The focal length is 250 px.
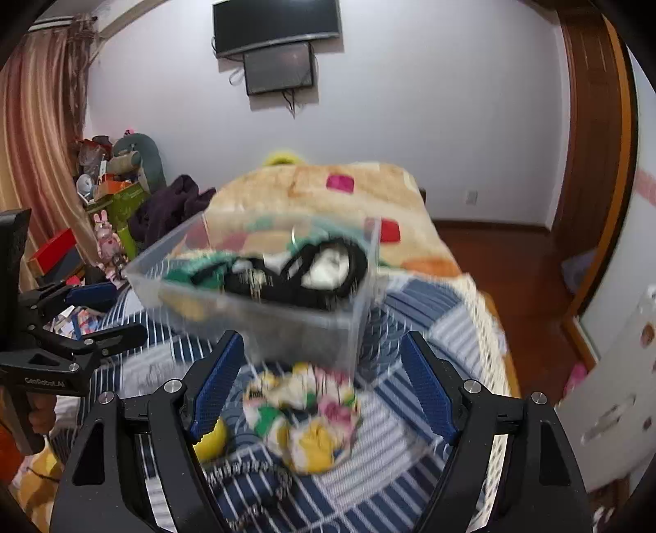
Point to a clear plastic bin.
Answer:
(304, 324)

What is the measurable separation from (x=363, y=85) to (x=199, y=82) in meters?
1.01

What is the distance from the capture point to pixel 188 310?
204 mm

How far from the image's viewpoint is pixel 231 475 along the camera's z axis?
12.6 cm

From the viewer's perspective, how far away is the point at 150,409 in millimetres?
56

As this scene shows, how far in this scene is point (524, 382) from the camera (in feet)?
2.27

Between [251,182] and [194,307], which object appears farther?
[251,182]

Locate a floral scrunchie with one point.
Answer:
(311, 418)

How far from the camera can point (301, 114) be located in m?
1.26

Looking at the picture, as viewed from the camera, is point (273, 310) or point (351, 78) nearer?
point (273, 310)

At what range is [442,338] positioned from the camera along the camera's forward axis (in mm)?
198

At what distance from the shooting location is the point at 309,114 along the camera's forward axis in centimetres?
125.7

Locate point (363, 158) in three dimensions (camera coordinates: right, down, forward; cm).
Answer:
(25.4, -68.2, 140.3)

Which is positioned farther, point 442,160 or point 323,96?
point 442,160

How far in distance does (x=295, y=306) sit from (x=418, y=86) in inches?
60.56

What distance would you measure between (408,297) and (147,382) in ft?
0.92

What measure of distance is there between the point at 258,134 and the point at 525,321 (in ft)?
5.89

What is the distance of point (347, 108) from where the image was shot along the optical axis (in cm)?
122.2

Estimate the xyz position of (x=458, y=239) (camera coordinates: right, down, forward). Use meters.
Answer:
(0.918, -0.220, 1.511)
